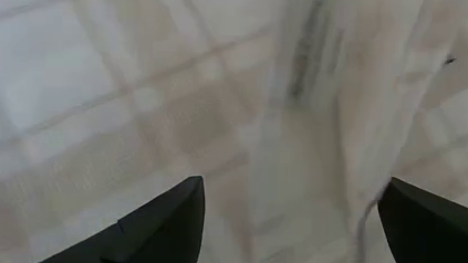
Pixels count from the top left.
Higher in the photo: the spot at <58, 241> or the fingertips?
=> the fingertips
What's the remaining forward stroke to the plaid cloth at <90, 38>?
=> 3.5 centimeters
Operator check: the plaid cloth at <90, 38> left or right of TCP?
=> left
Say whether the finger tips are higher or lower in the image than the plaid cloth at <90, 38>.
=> lower
